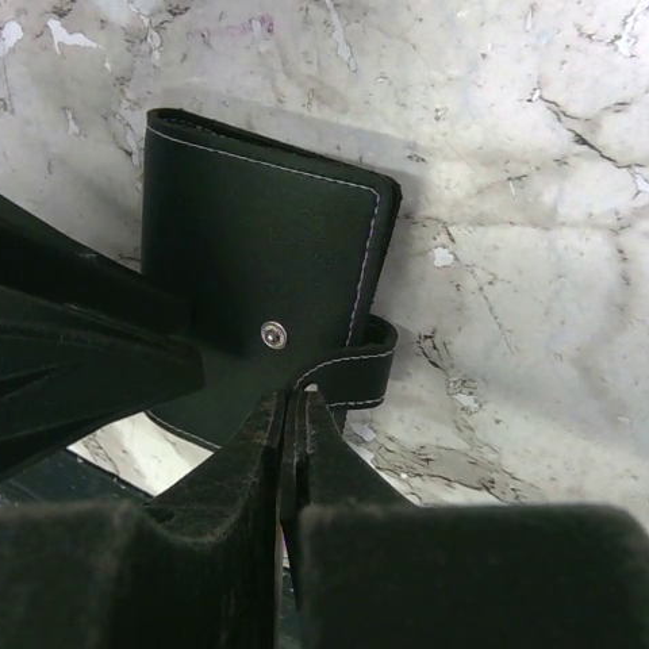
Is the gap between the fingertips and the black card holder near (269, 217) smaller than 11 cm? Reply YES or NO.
YES
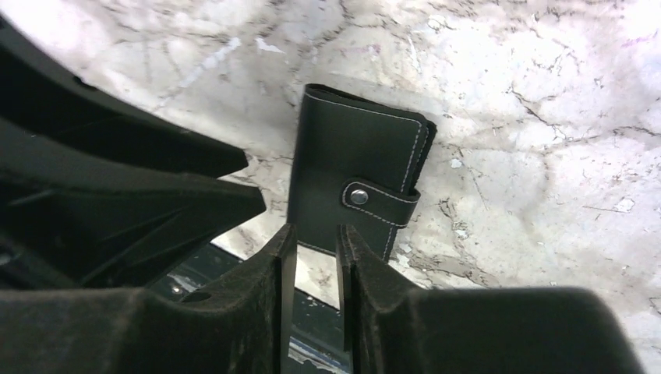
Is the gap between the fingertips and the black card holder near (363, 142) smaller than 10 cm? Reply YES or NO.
YES
